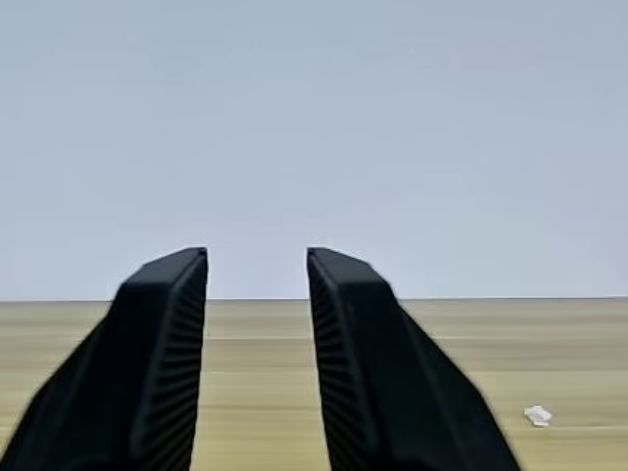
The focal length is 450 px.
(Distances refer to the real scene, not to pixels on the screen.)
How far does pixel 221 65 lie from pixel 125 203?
9.40 inches

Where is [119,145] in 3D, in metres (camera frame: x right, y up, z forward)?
(-0.275, 0.127, 0.603)

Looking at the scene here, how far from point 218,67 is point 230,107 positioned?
0.055 m

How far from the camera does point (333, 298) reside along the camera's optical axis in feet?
0.243

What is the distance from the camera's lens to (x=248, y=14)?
0.577 m

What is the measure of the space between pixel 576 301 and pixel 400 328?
0.734 meters

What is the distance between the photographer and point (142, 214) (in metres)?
0.627

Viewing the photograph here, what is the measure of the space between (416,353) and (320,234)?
0.587 metres

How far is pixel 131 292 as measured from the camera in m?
0.069

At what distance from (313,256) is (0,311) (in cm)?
71.3

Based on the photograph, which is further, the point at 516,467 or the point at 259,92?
the point at 259,92

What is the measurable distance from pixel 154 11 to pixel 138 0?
0.024 meters

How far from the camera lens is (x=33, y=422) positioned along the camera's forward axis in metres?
0.057

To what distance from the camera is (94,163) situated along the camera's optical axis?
1.987 feet

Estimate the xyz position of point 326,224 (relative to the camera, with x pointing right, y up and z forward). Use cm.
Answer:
(1.7, 1.6, 65.1)

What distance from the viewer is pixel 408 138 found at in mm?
633

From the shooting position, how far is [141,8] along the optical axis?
56.0 centimetres

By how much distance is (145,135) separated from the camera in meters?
0.603

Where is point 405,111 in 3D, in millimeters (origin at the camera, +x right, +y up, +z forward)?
(122, 169, 625)
